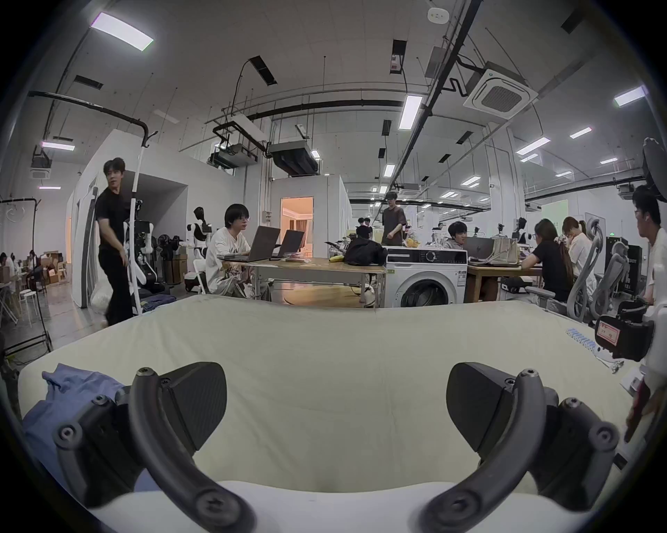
- pixel (428, 268) camera depth (centimetres): 118
- farther of pixel (282, 188) and pixel (186, 285): pixel (282, 188)
- depth reading for pixel (199, 204) (centimetres): 403
- pixel (235, 213) z distance from camera (centimetres): 151
- distance from camera to pixel (359, 261) (centimetres): 116
- pixel (204, 222) z distance from camera (centimetres): 299
- distance between pixel (235, 213) and pixel (199, 204) (centimetres): 372
- spatial distance pixel (186, 285) to pixel (359, 261) (centimetres): 344
